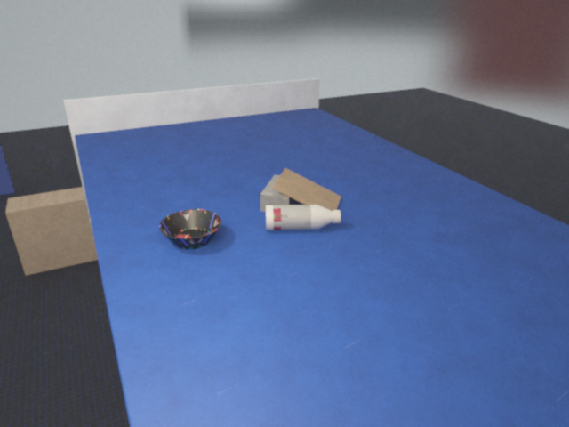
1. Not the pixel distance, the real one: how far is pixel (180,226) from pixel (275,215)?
21 cm
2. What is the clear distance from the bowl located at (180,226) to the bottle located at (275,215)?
9 cm
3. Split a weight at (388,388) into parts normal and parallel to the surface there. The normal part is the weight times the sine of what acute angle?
90°
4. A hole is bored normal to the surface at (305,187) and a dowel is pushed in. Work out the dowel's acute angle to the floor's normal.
23°
